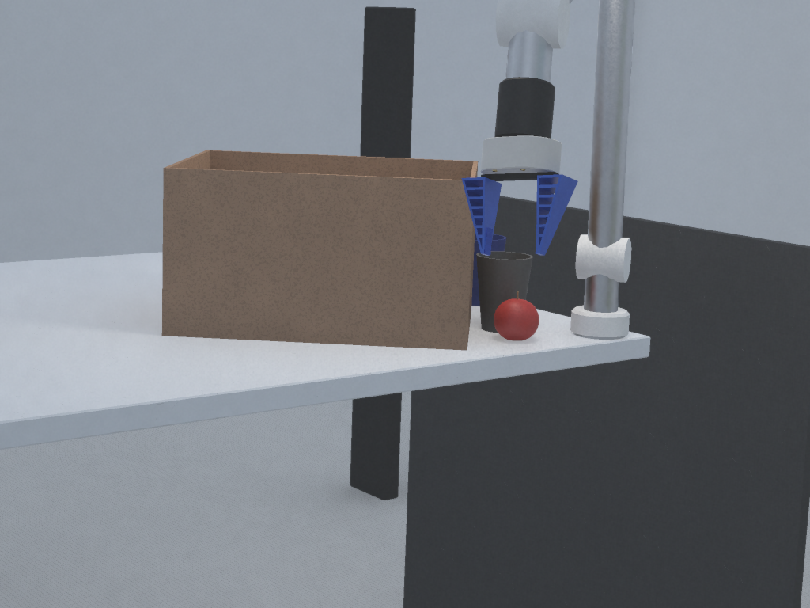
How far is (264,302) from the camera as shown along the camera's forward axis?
6.670 ft

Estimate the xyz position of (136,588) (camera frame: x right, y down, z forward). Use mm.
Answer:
(-631, 668, 3677)

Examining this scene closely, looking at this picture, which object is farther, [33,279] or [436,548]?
[436,548]

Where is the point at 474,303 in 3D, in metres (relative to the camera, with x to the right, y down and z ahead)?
(0.104, -0.001, 2.350)

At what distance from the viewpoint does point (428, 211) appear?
6.561 feet

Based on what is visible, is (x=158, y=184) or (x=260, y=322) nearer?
(x=260, y=322)

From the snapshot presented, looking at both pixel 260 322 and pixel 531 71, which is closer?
pixel 531 71

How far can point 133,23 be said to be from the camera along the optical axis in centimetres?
529.6

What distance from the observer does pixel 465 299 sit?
2017 millimetres

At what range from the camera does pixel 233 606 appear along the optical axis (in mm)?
3586

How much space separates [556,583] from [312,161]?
3.364ft

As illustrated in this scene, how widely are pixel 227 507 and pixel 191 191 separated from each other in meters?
2.409

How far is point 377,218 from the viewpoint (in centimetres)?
200.5

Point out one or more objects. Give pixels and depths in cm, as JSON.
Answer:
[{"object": "cup", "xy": [501, 282], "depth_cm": 213.1}]

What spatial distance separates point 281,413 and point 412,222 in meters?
3.418

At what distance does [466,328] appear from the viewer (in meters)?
2.023

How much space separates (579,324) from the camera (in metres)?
2.139

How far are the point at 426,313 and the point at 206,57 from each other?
3600 mm
